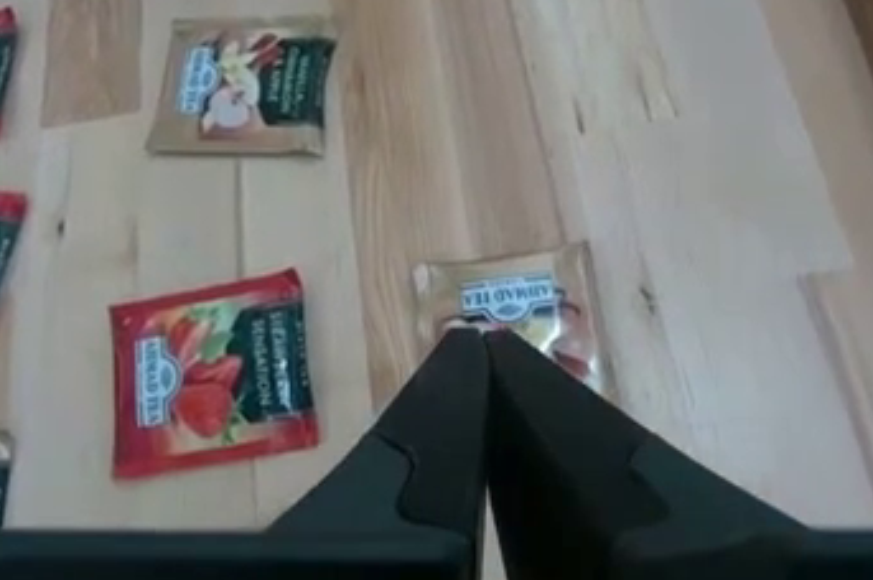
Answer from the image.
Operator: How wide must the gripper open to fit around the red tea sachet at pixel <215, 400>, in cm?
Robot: 7.1 cm
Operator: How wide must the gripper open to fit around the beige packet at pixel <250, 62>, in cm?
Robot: 7.1 cm
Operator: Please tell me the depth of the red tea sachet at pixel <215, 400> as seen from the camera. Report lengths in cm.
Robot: 29.6 cm
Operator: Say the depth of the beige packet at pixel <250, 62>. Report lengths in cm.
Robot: 35.2 cm
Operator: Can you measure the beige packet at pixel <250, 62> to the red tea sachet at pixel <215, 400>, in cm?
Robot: 14.3 cm
